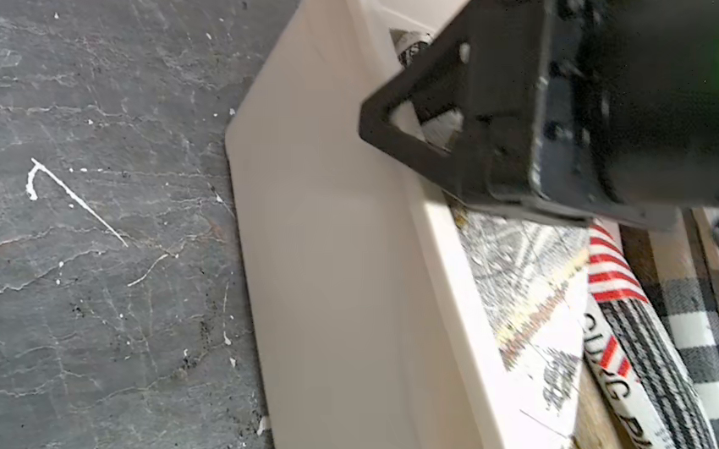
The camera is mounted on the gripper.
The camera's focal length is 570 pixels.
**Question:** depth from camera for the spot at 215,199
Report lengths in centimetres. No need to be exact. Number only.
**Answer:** 38

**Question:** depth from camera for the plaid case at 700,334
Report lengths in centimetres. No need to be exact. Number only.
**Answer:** 31

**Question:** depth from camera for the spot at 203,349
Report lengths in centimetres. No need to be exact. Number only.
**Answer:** 32

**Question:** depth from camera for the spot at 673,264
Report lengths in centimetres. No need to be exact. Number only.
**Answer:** 32

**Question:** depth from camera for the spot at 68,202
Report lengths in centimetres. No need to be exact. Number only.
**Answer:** 31

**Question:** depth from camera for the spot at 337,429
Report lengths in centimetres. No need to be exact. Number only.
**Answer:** 28

